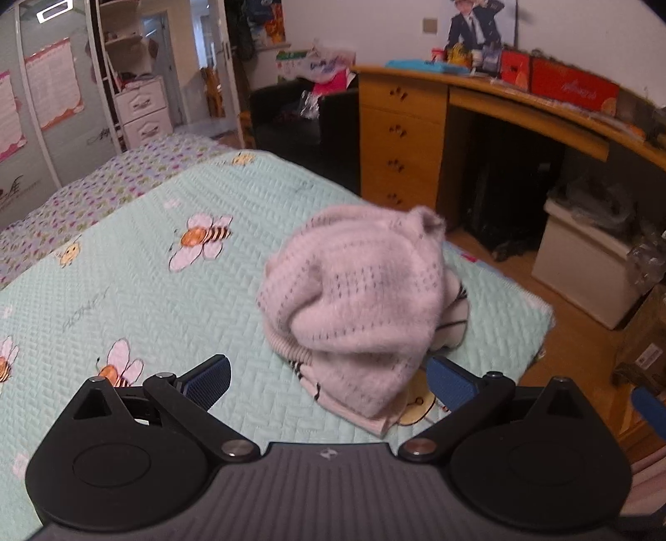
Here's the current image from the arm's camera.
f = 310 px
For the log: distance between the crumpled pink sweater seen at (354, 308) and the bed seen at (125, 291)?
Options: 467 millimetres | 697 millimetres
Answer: 467 millimetres
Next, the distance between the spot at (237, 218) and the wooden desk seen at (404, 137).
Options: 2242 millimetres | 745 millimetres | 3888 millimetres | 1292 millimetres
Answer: 745 millimetres
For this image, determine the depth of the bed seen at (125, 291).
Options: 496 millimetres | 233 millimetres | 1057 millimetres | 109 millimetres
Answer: 496 millimetres
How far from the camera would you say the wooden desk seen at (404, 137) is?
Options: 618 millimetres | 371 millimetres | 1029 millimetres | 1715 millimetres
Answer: 1029 millimetres
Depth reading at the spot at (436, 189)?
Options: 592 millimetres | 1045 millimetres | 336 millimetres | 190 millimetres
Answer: 1045 millimetres
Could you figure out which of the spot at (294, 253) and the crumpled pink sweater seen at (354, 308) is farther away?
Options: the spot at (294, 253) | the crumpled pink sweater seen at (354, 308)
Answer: the spot at (294, 253)
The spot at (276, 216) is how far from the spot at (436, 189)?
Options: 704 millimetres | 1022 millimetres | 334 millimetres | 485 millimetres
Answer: 704 millimetres
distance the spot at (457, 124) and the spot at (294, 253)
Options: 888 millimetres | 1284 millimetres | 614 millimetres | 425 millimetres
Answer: 888 millimetres
